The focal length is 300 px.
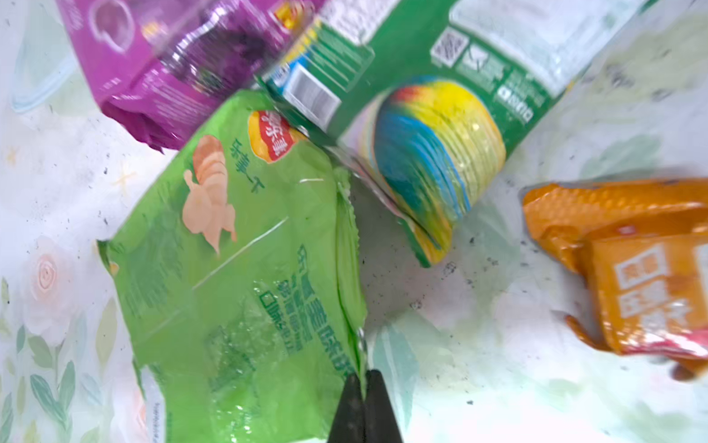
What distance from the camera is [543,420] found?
137 mm

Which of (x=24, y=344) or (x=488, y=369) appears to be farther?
(x=24, y=344)

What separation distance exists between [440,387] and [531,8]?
0.17 meters

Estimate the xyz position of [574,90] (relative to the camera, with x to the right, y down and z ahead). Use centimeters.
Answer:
(10.2, -5.6, 13.5)

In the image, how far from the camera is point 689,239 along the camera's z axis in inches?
4.22

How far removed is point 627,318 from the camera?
0.362 feet

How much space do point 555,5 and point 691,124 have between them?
0.239 ft

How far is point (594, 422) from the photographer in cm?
12.9

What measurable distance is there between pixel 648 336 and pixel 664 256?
28 mm

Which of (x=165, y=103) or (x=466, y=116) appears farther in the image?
(x=165, y=103)

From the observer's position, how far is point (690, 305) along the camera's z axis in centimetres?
10.3

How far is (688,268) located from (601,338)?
1.63 inches

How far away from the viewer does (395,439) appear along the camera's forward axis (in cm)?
6.8

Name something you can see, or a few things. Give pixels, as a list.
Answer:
- large green snack bag (243,295)

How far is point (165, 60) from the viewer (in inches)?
5.95

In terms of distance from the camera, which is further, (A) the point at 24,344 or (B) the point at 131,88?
(A) the point at 24,344

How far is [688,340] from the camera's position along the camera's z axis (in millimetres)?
103

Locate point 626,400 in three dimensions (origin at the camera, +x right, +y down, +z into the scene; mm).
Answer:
(116, 71, 125)
